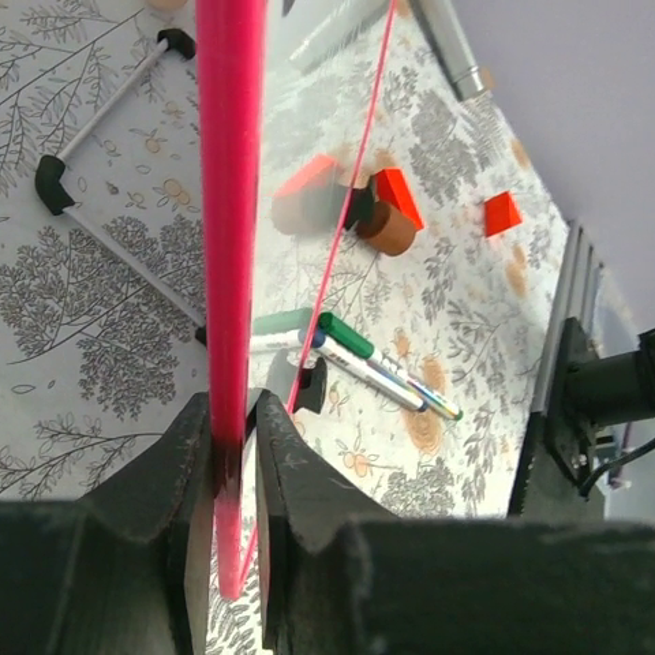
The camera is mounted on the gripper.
The left-right offset of the marker located at (337, 328) with respect to the end effector is 5.7cm right.
The forward distance from the fingertips along the approach axis to the marker located at (337, 328) is 13.7cm.
